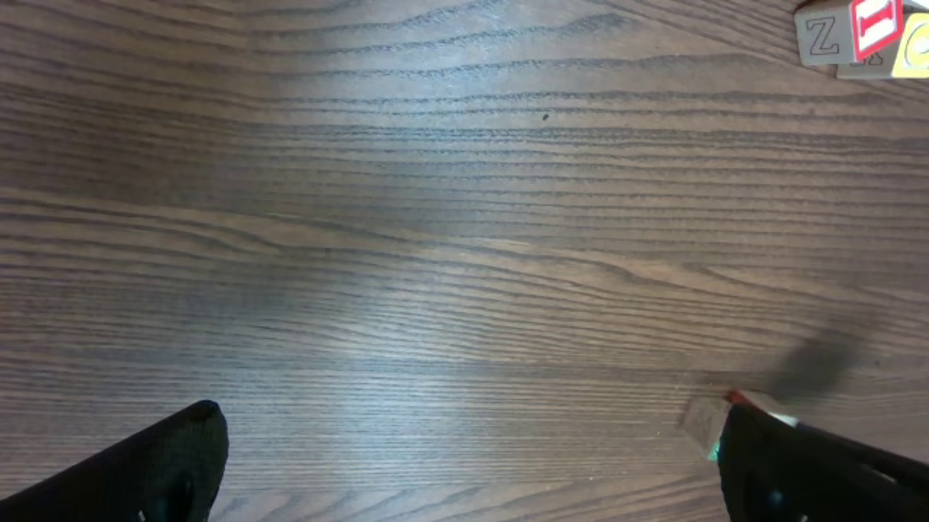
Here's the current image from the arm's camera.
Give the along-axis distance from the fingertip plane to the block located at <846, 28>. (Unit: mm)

185

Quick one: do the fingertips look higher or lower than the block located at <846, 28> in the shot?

lower

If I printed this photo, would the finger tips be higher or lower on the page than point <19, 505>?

higher

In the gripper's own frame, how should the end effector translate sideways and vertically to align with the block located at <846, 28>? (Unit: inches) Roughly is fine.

right 7 and up 3

